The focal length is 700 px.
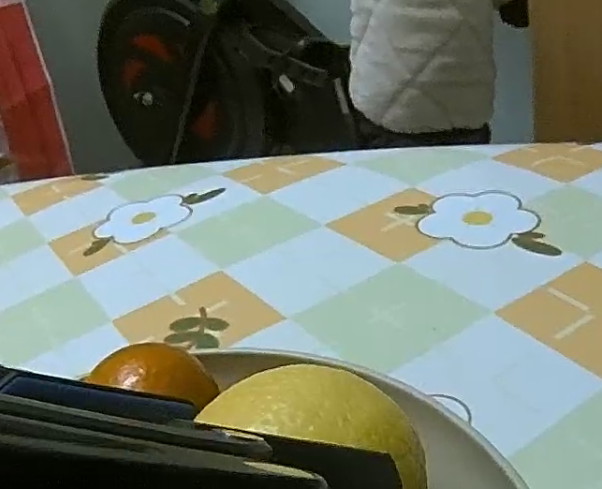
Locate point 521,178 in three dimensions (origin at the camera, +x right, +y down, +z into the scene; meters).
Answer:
(0.114, -0.036, 0.352)

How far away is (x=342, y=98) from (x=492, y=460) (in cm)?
88.5

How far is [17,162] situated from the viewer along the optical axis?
113.4cm

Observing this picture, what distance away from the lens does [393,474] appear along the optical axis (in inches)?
4.66

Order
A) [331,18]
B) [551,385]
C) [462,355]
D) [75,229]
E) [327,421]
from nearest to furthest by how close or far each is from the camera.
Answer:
[327,421] → [551,385] → [462,355] → [75,229] → [331,18]

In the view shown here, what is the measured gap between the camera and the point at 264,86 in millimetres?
1224

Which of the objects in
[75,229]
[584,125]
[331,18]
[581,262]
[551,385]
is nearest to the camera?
[551,385]

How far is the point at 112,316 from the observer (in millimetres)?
301

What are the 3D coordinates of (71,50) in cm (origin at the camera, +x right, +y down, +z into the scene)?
(-52.2, -46.1, 152.0)

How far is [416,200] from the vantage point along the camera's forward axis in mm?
348

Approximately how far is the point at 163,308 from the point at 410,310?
4.18 inches

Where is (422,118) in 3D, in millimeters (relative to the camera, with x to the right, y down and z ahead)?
(133, -141, 757)

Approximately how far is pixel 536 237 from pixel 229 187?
0.18 m

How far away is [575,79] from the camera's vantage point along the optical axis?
1.689 ft

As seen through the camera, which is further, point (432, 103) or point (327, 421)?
point (432, 103)

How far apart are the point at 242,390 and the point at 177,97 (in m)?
1.24

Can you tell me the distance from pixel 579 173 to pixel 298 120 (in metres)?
0.89

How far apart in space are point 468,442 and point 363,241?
163 millimetres

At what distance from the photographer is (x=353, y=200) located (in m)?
0.36

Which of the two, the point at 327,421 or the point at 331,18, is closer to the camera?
the point at 327,421

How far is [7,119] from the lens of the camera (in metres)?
1.11

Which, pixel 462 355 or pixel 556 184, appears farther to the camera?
pixel 556 184

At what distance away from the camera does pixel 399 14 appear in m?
0.70
